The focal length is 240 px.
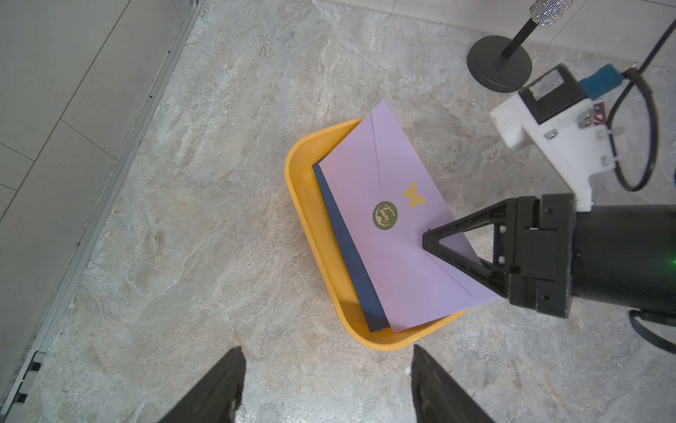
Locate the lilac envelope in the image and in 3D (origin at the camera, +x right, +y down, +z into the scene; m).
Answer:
(394, 227), at (0.074, 0.008, 0.268)

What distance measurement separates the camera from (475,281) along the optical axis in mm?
216

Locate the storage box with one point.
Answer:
(303,205)

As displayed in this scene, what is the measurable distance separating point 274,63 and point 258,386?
44.1cm

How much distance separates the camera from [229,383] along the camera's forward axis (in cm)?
7.8

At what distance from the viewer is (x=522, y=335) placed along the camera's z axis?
11.86 inches

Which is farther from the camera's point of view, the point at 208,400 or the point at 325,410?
the point at 325,410

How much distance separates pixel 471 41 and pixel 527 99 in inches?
14.85

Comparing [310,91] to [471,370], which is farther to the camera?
[310,91]

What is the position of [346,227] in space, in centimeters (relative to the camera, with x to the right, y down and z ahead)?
(2.3, 0.9, 31.1)

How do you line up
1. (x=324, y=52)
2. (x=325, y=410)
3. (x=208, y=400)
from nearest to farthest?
1. (x=208, y=400)
2. (x=325, y=410)
3. (x=324, y=52)

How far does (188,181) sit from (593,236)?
16.09 inches

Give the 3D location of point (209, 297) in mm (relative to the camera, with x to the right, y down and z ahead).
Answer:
(-147, 88, 290)

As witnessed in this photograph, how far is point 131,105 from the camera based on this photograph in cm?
38.0

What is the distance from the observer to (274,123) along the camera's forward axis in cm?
36.5

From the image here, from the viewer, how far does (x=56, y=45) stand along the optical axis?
0.280 m

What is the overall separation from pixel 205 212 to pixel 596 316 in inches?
21.24

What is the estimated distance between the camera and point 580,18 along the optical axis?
430 mm

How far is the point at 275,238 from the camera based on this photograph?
0.315 meters
